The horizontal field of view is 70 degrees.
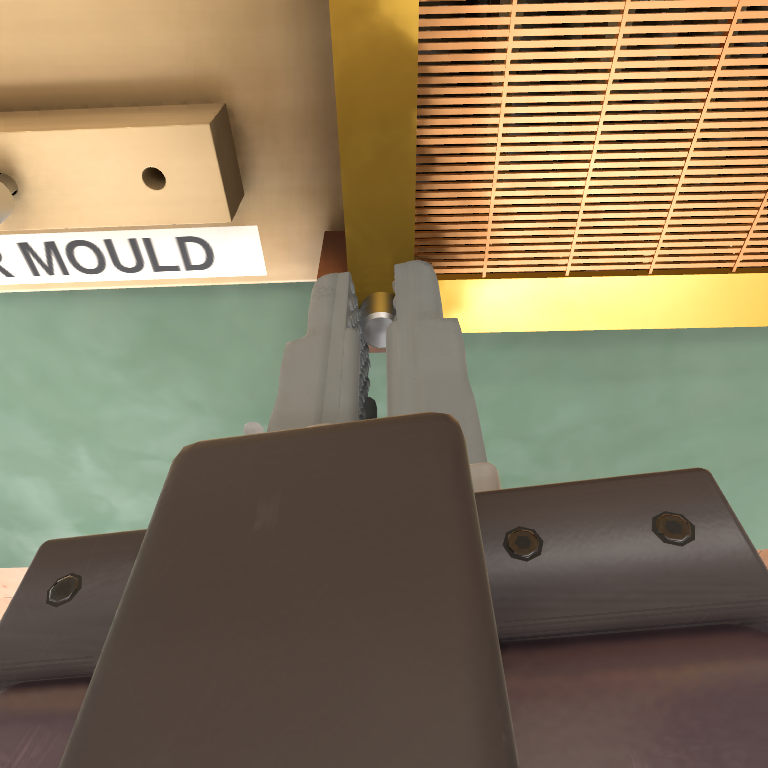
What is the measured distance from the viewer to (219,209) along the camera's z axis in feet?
0.496

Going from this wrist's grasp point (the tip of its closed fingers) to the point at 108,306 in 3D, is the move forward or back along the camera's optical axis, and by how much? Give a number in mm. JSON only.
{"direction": "forward", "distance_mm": 49}

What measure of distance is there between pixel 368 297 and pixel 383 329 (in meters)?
0.012

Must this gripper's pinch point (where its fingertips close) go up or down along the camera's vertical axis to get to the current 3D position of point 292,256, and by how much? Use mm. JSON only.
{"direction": "up", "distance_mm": 21}

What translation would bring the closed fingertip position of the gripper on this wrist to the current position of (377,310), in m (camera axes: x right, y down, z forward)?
(-0.001, 0.002, -0.010)

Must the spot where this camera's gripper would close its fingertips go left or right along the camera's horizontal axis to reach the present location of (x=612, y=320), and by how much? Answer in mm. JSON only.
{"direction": "right", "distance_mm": 68}

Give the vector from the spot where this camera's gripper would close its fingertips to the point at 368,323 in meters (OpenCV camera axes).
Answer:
(-0.003, 0.005, -0.009)

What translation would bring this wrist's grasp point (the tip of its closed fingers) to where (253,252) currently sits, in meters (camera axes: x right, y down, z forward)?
(-0.042, -0.022, 0.025)

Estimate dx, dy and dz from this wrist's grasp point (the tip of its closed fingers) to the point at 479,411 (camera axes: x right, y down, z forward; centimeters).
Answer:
(4.3, 3.3, 8.6)

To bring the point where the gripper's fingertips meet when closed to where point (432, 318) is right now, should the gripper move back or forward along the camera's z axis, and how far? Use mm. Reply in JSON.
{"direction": "back", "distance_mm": 33}

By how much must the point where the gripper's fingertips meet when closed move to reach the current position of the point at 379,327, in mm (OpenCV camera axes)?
(0, 6, -9)

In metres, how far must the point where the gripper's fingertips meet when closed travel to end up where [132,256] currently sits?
0.089

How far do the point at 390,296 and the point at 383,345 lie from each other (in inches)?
0.55

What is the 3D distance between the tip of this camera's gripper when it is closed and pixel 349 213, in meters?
0.029

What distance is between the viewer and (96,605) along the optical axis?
71mm

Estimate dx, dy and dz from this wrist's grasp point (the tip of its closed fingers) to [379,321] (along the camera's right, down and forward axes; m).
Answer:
(0.000, 0.005, -0.010)

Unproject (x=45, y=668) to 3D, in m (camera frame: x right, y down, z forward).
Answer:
(-0.041, 0.034, 0.066)

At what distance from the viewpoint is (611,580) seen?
62mm

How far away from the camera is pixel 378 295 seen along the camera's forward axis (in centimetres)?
15.2
